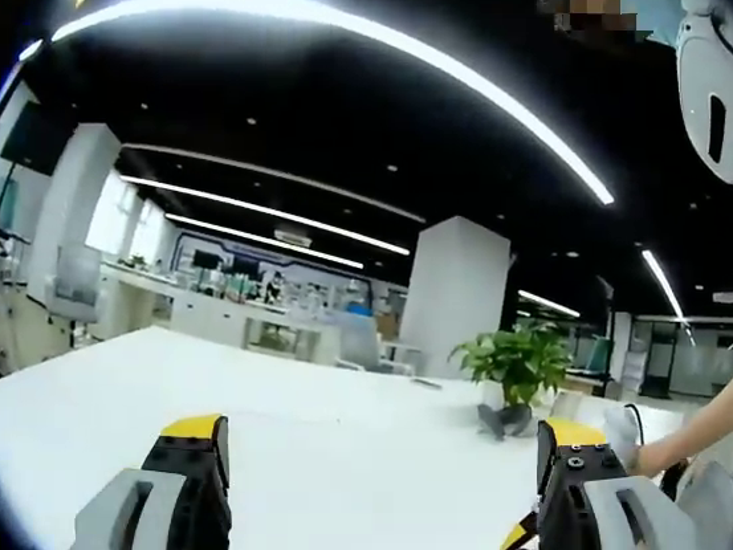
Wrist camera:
Q1. Give a pixel on a potted plant, and its distance along the optical axis in m.
A1. x=518, y=366, 0.7 metres

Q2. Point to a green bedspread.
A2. green bedspread not found

Q3. How far back from the table at x=320, y=457 is point x=444, y=286 along the optical axis?
A3. about 2.5 metres

